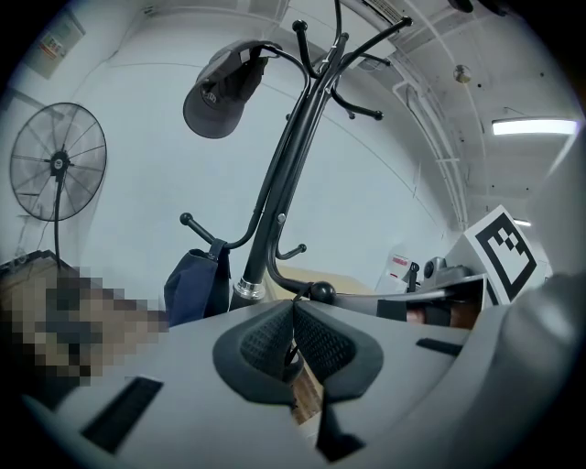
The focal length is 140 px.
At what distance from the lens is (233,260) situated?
988 millimetres

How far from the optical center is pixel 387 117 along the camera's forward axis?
138.9 centimetres

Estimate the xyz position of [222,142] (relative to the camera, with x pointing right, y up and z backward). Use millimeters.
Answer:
(-517, 661, -843)

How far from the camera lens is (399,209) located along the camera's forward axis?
1719 millimetres

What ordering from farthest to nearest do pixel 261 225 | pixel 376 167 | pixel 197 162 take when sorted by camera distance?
pixel 376 167, pixel 197 162, pixel 261 225

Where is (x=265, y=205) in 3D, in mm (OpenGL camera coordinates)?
(-41, 40, -201)

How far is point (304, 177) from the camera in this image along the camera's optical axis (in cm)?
113.6

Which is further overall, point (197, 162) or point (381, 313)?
point (197, 162)

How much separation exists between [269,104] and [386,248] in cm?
215.0

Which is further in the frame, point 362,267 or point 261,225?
point 362,267

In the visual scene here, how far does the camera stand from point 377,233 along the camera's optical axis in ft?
5.255

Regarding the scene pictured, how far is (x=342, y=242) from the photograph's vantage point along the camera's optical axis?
1408mm

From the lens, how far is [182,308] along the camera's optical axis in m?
0.156

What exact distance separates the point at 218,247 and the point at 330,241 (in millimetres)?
1239

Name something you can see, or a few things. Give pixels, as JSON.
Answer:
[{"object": "dark cap", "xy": [223, 92]}, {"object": "thin black strap", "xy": [300, 294]}]

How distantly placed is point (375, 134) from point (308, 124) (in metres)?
1.854

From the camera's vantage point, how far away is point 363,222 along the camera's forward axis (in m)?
1.477

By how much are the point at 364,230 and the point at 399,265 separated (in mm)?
841
